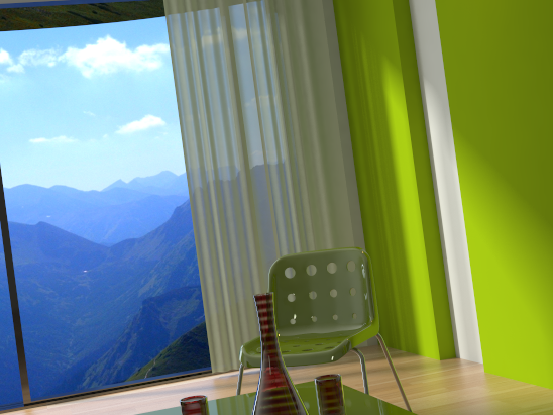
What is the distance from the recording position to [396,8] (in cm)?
504

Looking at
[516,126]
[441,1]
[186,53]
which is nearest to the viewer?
[516,126]

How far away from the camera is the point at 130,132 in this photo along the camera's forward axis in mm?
11581

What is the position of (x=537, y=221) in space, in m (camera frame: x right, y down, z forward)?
(1.14, 0.06, 3.92)

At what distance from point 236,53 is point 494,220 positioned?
2.10 metres

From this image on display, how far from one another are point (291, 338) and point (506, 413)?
0.93m

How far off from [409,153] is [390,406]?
2714 mm

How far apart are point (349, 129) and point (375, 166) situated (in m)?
0.45

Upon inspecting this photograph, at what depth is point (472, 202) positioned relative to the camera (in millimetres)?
4445

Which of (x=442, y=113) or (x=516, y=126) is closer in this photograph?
(x=516, y=126)

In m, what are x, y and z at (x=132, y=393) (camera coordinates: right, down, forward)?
(-0.85, 1.09, 5.27)

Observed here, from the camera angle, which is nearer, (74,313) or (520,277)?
(520,277)

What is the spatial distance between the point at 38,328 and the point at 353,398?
917cm

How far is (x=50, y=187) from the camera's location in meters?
11.4

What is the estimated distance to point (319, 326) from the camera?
12.2 feet

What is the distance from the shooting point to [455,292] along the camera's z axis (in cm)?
496

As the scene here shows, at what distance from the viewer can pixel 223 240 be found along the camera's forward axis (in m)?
5.47

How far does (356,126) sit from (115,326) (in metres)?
6.60

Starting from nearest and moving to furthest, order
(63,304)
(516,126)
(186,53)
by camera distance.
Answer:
(516,126), (186,53), (63,304)

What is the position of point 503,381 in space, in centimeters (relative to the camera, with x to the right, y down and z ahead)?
(108, 83, 427)

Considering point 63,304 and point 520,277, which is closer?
point 520,277

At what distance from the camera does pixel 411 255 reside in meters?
5.21

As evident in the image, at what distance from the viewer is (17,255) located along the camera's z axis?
11.2 meters
